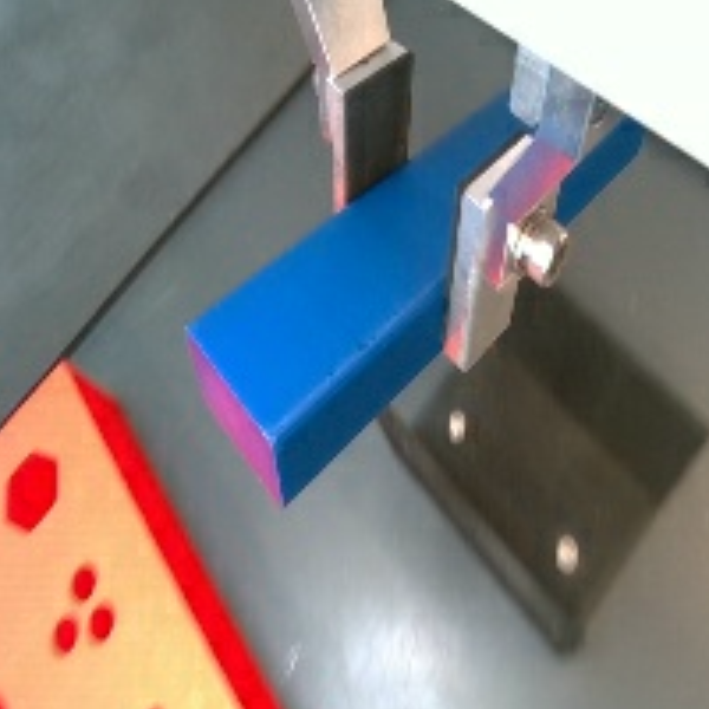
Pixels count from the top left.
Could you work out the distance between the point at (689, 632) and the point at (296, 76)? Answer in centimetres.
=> about 36.5 cm
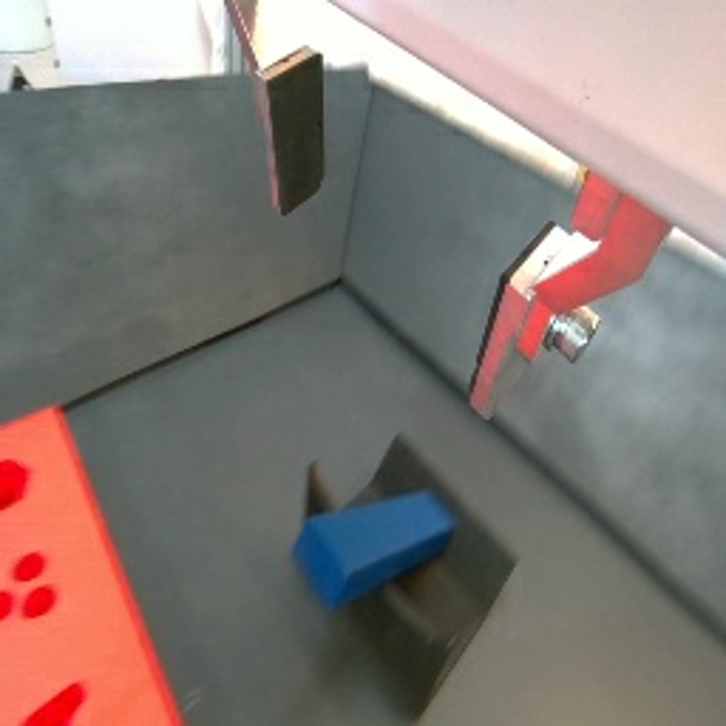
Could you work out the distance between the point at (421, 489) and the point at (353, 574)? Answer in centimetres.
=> about 15.1 cm
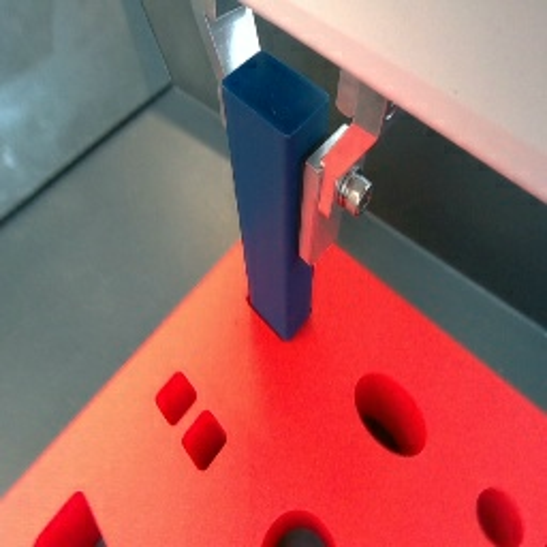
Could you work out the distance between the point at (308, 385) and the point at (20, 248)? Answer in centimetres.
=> about 29.8 cm
